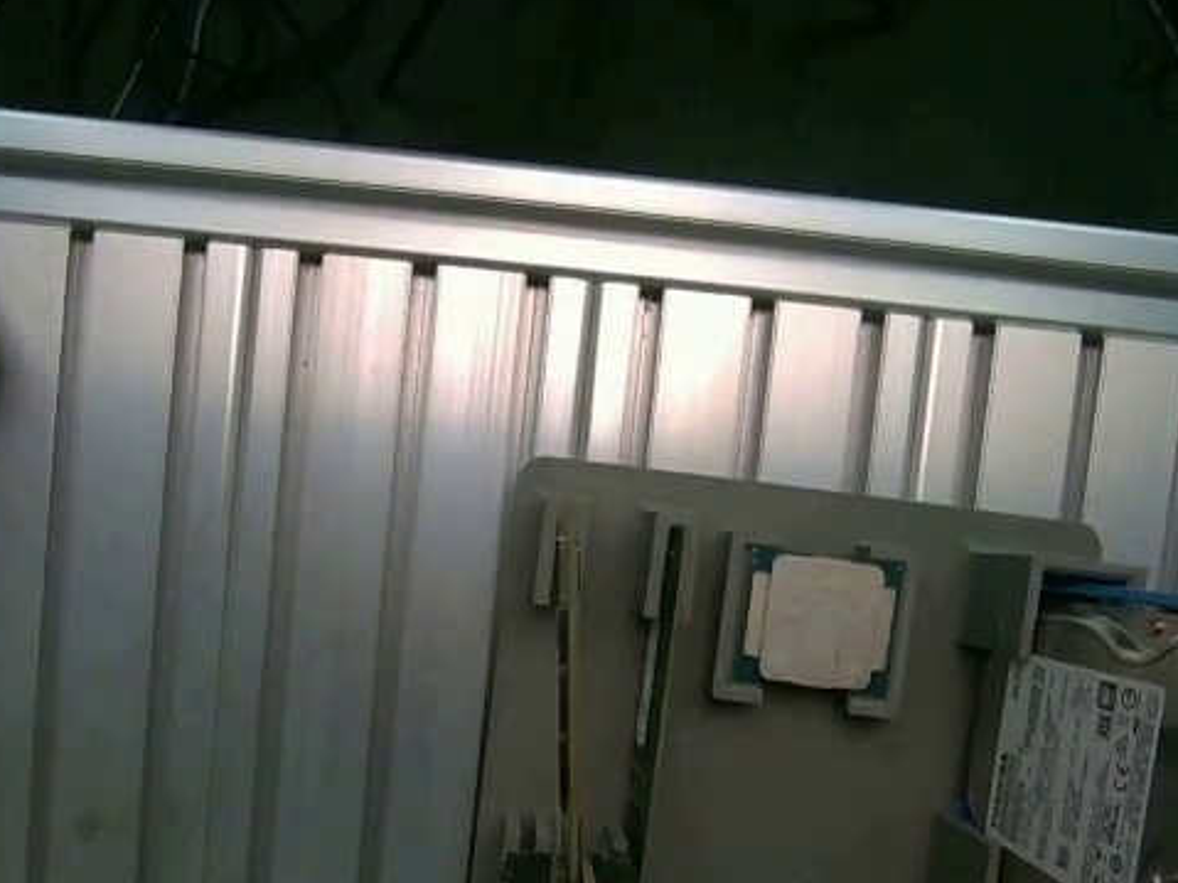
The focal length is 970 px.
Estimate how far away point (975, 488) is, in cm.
34.5
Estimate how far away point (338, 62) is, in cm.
110.9
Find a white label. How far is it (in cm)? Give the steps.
Location: (1075, 741)
Endpoints: (1056, 879), (1089, 669)
Span in pixels = sqrt((1089 - 1056)^2 + (879 - 669)^2) = 213 px
Physical span: about 6.1 cm
Depth = focal length * physical span / span in pixels = 970 * 6.1 / 213 = 27.8 cm
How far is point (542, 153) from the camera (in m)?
1.11
